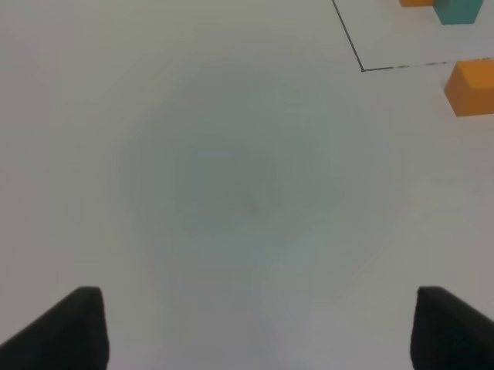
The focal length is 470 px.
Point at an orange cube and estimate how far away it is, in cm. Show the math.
Location: (472, 87)
Opposite edges: (469, 60), (469, 116)
Span in the image = 116 - 60 = 56 px
Actual span ≈ 5.6 cm
Distance = focal length · actual span / span in the image = 470 · 5.6 / 56 = 47.0 cm
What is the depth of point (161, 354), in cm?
34.2
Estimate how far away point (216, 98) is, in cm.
49.9
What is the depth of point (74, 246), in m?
0.394
